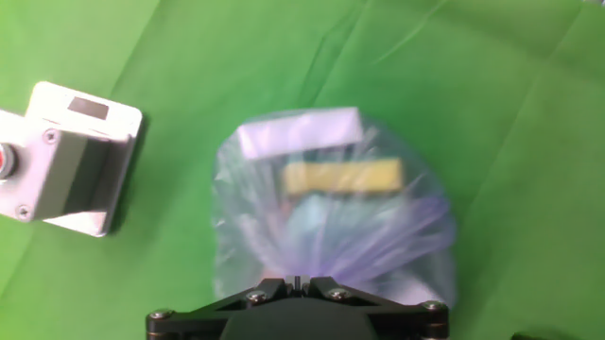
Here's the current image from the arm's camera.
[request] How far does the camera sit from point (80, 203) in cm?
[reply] 38.2 centimeters
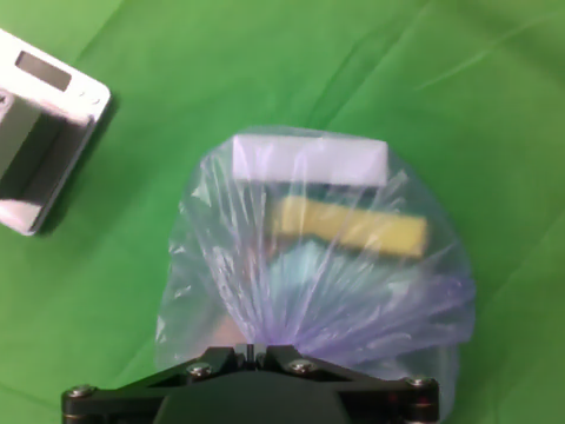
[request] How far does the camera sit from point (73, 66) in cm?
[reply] 39.7 centimeters
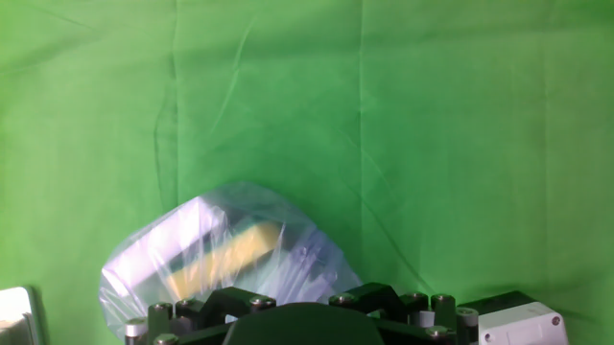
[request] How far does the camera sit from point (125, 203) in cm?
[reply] 42.1 centimeters
